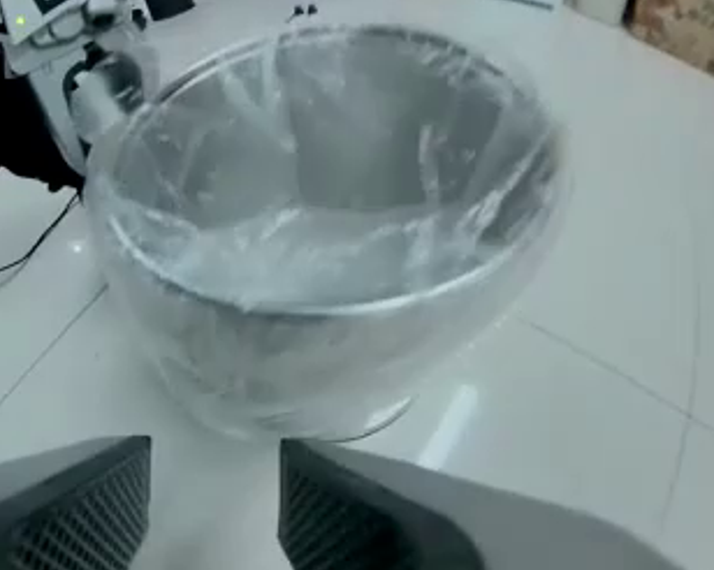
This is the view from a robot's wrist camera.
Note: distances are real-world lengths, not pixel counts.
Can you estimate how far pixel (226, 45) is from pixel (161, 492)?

approximately 118.0 cm

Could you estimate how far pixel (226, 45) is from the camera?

approximately 91.5 cm

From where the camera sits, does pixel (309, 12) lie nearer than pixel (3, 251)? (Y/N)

N

